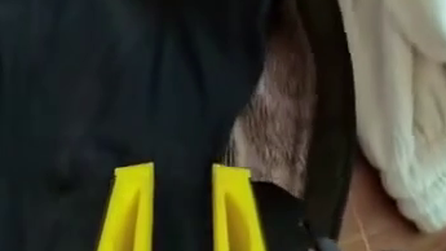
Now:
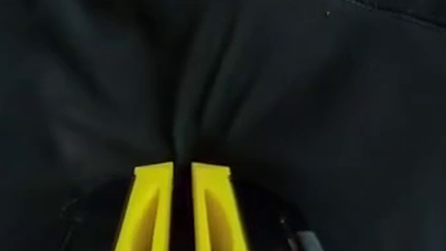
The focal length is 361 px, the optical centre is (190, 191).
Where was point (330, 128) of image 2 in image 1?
out of view
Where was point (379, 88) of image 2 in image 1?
out of view
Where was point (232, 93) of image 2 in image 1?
out of view
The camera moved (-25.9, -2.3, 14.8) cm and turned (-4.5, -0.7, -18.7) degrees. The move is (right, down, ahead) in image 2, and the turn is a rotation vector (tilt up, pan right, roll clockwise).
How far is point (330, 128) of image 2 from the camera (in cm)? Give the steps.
Match in image 1: out of view, so can't triangulate
Estimated depth ≈ 14.7 cm
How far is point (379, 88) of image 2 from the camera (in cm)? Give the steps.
Match in image 1: out of view, so can't triangulate
Estimated depth ≈ 14.0 cm
